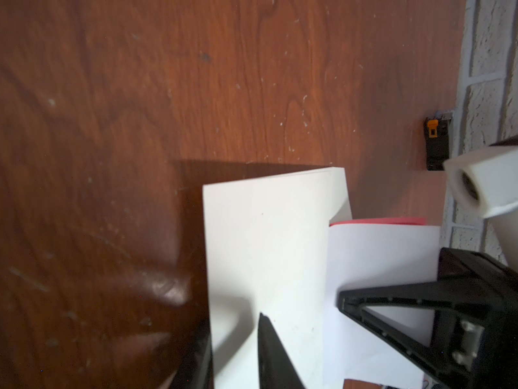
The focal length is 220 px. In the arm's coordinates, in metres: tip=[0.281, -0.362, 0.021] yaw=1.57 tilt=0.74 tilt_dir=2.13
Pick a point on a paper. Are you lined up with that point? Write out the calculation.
Paper: at (376, 254)
Where the gripper would land if lowered vertically: (227, 324)
Offset right in the picture ≈ 0.114 m
Offset up in the picture ≈ 0.011 m
Picture right, in the arm's axes = (cos(yaw), sin(yaw)) = (cos(1.57), sin(1.57)) = (0.001, 1.000)
Picture up, in the arm's axes = (-sin(yaw), cos(yaw)) = (-1.000, 0.001)
Move = offset right * picture right + offset up * picture up = 0.114 * (0.001, 1.000) + 0.011 * (-1.000, 0.001) = (-0.011, 0.114) m
Goal = tip + move = (0.281, -0.362) + (-0.011, 0.114) = (0.270, -0.248) m
Distance to move = sqrt((-0.011)^2 + 0.114^2) = 0.115 m
Lined up (within 0.02 m)? 0.115 >= 0.02, so no
